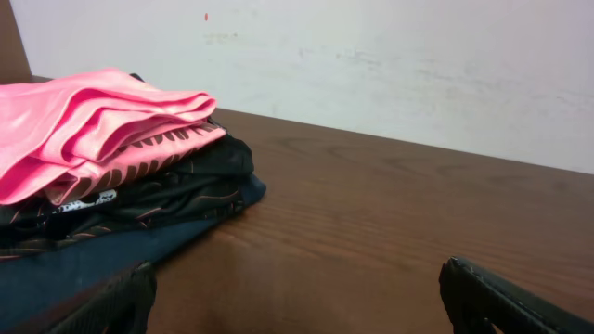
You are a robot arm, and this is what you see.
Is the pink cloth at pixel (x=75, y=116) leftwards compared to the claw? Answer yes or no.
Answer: yes
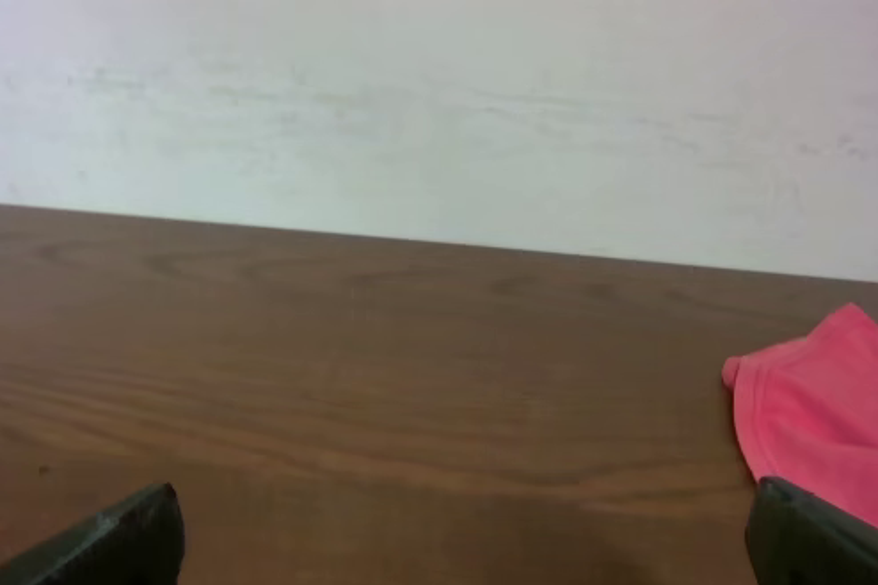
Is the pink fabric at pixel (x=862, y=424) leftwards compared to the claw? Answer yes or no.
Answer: no
